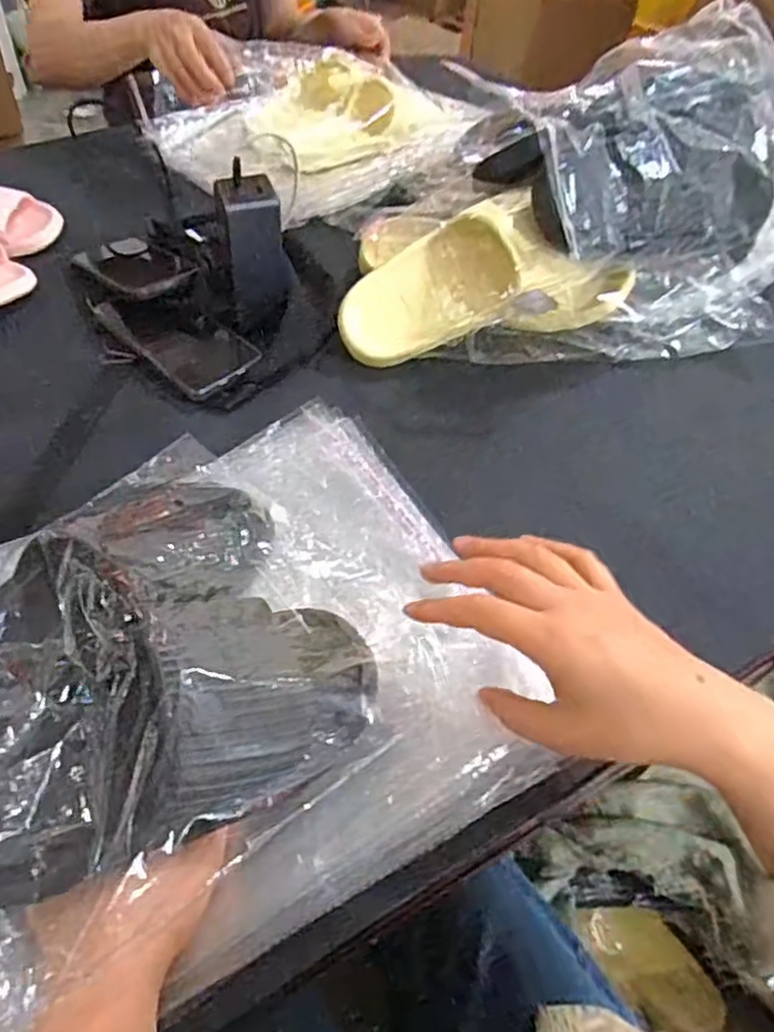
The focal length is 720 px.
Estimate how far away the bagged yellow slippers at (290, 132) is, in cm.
86.2
